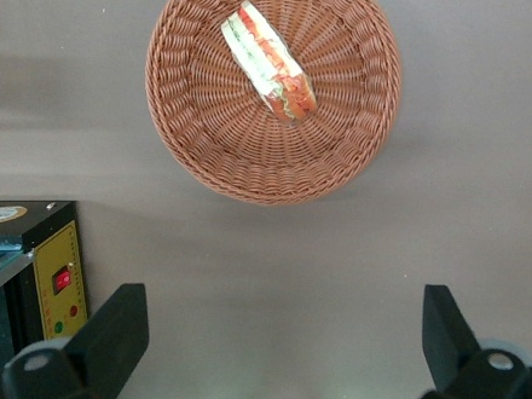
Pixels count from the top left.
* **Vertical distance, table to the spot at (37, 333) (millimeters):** 118
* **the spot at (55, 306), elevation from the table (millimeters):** 83
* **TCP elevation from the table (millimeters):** 448
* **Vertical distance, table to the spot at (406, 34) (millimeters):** 0
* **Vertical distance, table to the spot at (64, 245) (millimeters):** 49
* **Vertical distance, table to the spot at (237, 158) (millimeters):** 16
